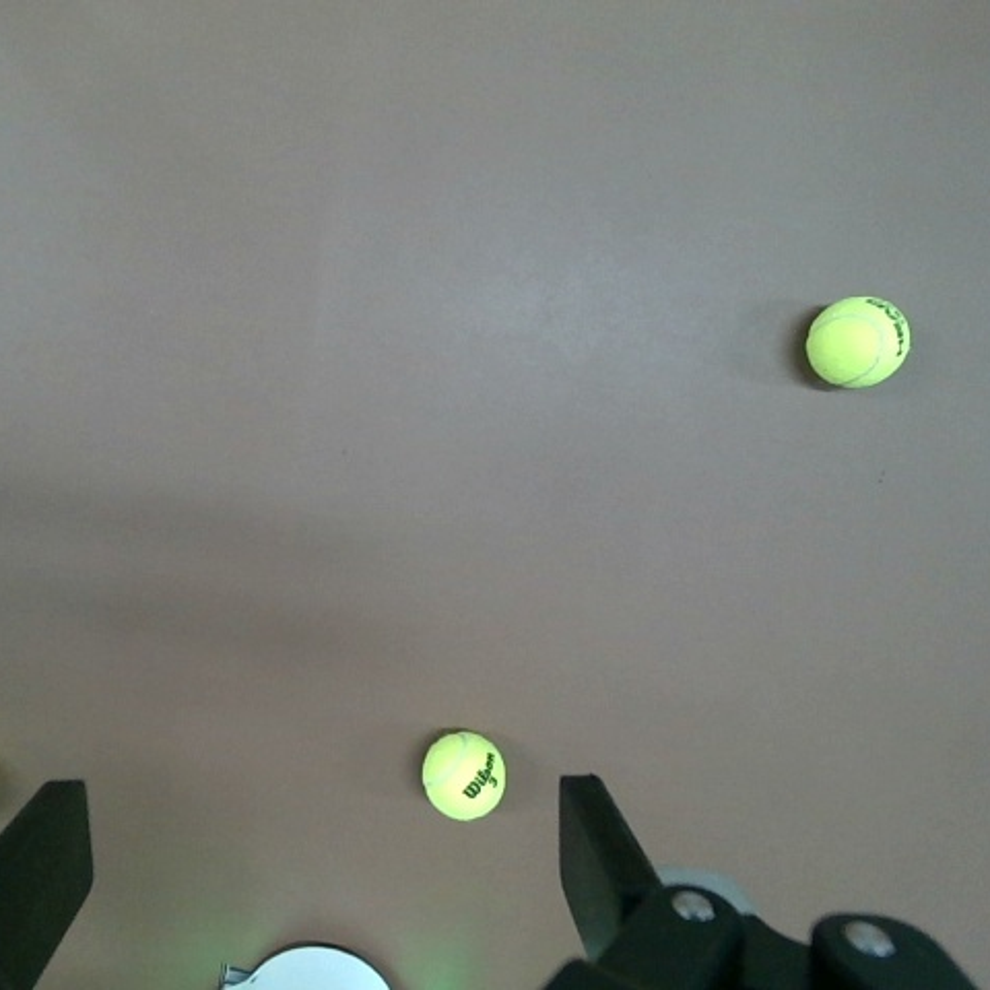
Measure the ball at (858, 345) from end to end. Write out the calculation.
Actual size ~ 6.4 cm
Edge pixels: (858, 298), (858, 386)
Size in pixels = 386 - 298 = 88 px
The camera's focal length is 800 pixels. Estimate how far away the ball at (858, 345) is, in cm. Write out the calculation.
Distance from the camera = focal length * actual size / size in pixels = 800 * 6.4 / 88 = 58.2 cm
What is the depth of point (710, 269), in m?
0.625
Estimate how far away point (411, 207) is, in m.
0.630
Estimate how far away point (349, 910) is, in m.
0.721
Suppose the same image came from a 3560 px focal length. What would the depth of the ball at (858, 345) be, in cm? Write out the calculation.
Distance from the camera = focal length * actual size / size in pixels = 3560 * 6.4 / 88 = 258.9 cm
